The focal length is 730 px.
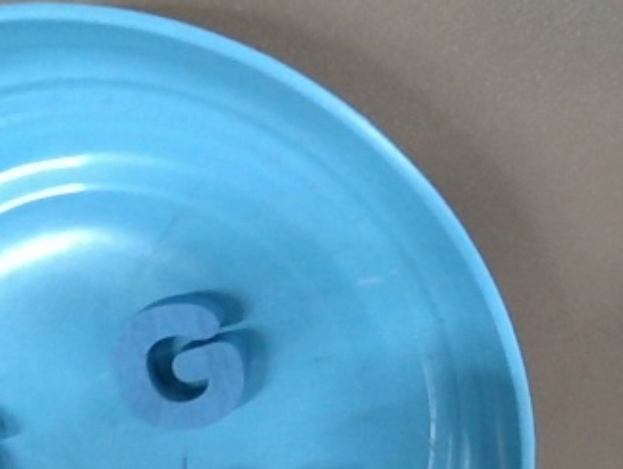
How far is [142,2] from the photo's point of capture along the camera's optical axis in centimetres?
17.1

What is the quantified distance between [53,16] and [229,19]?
4.0 centimetres

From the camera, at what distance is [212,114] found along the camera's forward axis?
0.531 feet

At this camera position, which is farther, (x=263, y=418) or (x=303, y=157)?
(x=263, y=418)

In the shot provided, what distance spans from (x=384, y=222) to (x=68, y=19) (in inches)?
2.95

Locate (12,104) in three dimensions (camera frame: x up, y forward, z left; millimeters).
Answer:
(28, 167, 66)

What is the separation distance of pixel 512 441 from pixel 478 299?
0.110ft

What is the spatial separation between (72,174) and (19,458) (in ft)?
0.249

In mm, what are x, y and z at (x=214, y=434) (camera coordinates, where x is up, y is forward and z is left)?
(-50, 184, 24)

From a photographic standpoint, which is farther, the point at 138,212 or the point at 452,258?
the point at 138,212

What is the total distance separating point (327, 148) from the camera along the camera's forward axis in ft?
0.510

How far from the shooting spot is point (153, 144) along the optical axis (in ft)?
0.555

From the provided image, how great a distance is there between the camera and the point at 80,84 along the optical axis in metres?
0.163

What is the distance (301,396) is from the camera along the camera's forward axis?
18.0 centimetres

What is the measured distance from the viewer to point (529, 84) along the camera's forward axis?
0.166 metres

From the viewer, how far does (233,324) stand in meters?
0.178

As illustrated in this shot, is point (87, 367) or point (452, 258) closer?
point (452, 258)

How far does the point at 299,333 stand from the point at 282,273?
0.015 metres

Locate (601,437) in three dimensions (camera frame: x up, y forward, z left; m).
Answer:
(-0.052, 0.180, -0.074)

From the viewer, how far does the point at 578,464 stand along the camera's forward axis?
0.597ft
